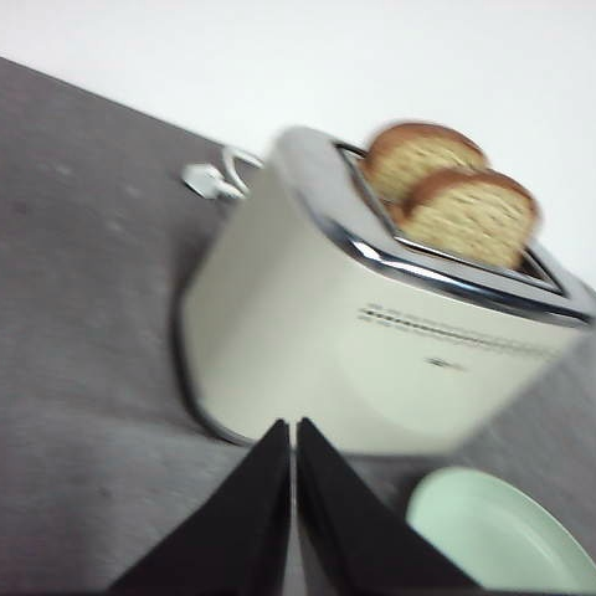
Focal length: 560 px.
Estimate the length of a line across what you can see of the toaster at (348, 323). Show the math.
Actual span ≈ 24.9 cm
Opposite edges: (209, 250), (503, 405)
Span in pixels = √((503 - 209)² + (405 - 250)²) = 332 px
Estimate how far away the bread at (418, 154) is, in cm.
38.7
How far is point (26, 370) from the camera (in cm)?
35.2
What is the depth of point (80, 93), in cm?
66.9
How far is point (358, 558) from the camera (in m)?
0.07
